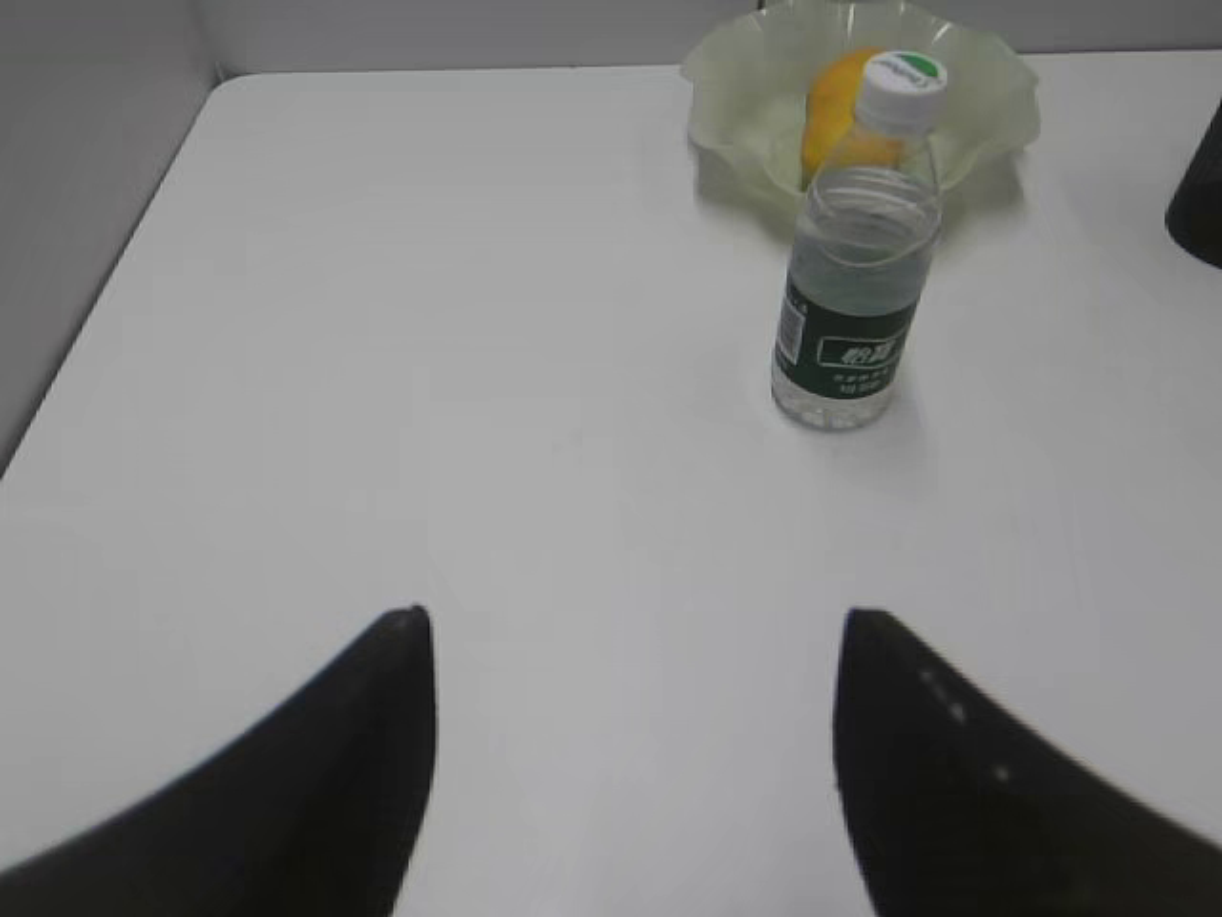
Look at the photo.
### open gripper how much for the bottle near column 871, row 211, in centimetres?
5.5 cm, roughly.

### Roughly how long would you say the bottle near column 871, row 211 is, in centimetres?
Probably 16.9 cm.

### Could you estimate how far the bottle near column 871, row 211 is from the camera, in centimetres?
Roughly 36.4 cm from the viewpoint.

